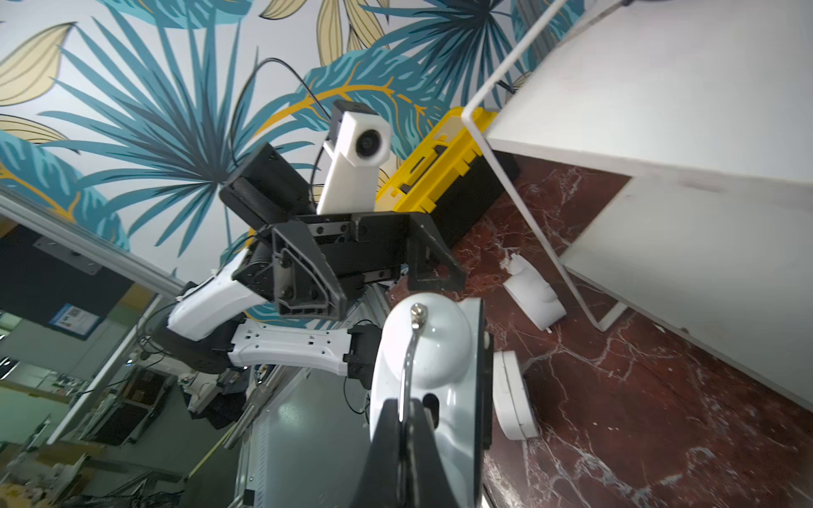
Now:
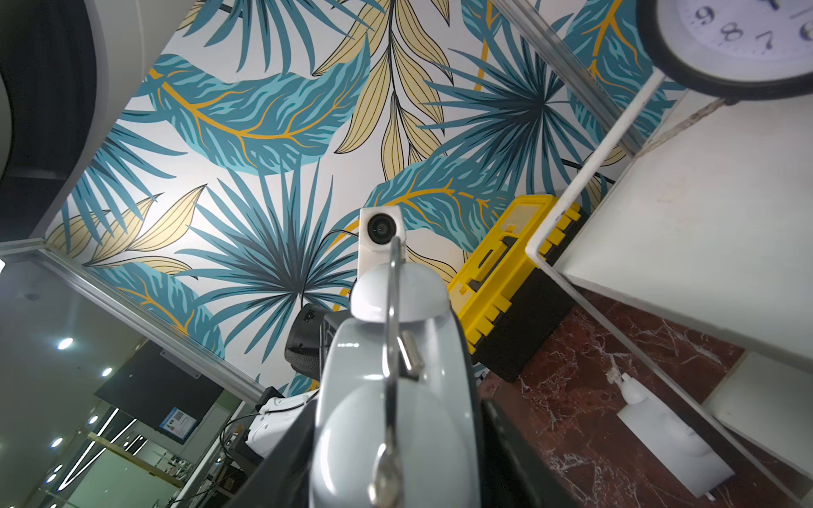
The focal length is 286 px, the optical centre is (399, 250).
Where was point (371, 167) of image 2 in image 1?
[305, 45]
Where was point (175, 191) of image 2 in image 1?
[24, 23]
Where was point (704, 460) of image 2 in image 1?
[551, 305]
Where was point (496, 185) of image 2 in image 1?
[434, 93]
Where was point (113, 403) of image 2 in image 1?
out of view
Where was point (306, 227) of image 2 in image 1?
[225, 107]
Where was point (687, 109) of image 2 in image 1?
[598, 9]
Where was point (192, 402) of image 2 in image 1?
[91, 298]
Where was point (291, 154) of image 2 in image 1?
[202, 5]
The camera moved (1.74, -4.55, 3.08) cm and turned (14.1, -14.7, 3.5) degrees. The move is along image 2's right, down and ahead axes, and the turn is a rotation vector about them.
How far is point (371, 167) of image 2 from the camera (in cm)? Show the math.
In image 1: (305, 45)
Lens distortion: small, but non-square pixels can throw off triangulation
Depth ≈ 64.5 cm
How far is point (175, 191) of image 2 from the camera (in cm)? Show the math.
In image 1: (24, 23)
Lens distortion: small, but non-square pixels can throw off triangulation
Depth ≈ 60.4 cm
